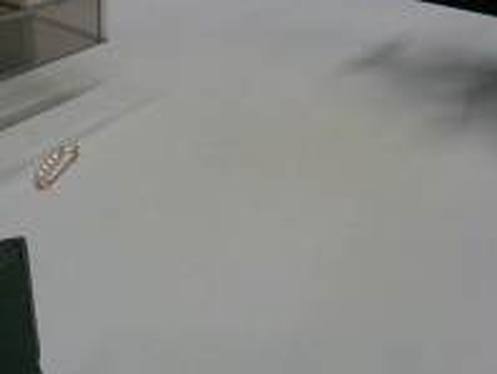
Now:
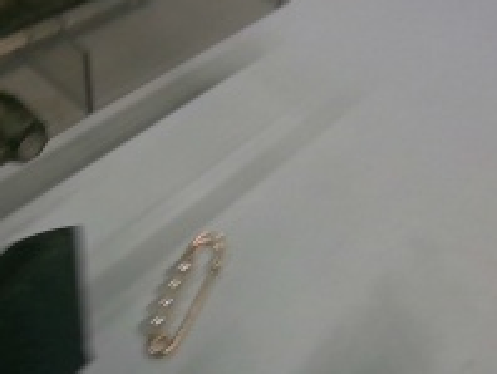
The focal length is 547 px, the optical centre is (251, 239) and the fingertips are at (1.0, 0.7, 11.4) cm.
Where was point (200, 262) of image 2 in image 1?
[64, 156]
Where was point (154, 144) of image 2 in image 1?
[34, 120]
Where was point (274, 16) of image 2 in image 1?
[98, 48]
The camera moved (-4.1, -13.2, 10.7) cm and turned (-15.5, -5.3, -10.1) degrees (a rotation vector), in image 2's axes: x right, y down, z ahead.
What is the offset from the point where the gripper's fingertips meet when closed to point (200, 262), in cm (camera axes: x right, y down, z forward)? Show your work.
In image 1: (64, 156)
Lens distortion: small
Without the rotation = (64, 156) rotated by (15.5, 5.3, 10.1) degrees = (137, -31)
Parallax in y = -31 − 262 = -293 px
Pixels from centre = -31 − 239 = -270 px
Depth = (focal length × move down − pixels from centre × move ahead) ÷ parallax = (547 × (-13.2) − (-270) × 10.7) ÷ (-293) = (-7220.4 − (-2889)) ÷ (-293) = -4331.4 ÷ (-293) = 14.8 cm
Right of the camera = (x − centre x) × depth ÷ focal length = (200 − 251) × 14.8 ÷ 547 = -1.4 cm
Down from the camera = (y − centre y) × depth ÷ focal length = (262 − 239) × 14.8 ÷ 547 = 0.6 cm
From the fingertips = (right, down, depth) − fingertips = (-1.4, 0.6, 14.8) − (1.0, 0.7, 11.4) = (-2.4, -0.1, 3.4) cm
If I closed now, would that point be between the fingertips? no
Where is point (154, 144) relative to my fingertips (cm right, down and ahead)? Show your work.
In image 1: (34, 120)
Lens distortion: small
Without the rotation = (34, 120) rotated by (15.5, 5.3, 10.1) degrees = (110, -78)
Parallax in y = -78 − 144 = -222 px
Pixels from centre = -78 − 239 = -317 px
Depth = (focal length × move down − pixels from centre × move ahead) ÷ parallax = (547 × (-13.2) − (-317) × 10.7) ÷ (-222) = (-7220.4 − (-3391.9)) ÷ (-222) = -3828.5 ÷ (-222) = 17.2 cm
Right of the camera = (x − centre x) × depth ÷ focal length = (154 − 251) × 17.2 ÷ 547 = -3.1 cm
Down from the camera = (y − centre y) × depth ÷ focal length = (144 − 239) × 17.2 ÷ 547 = -3.0 cm
From the fingertips = (right, down, depth) − fingertips = (-3.1, -3.0, 17.2) − (1.0, 0.7, 11.4) = (-4.1, -3.7, 5.8) cm
If I closed now, would that point be between the fingertips? no
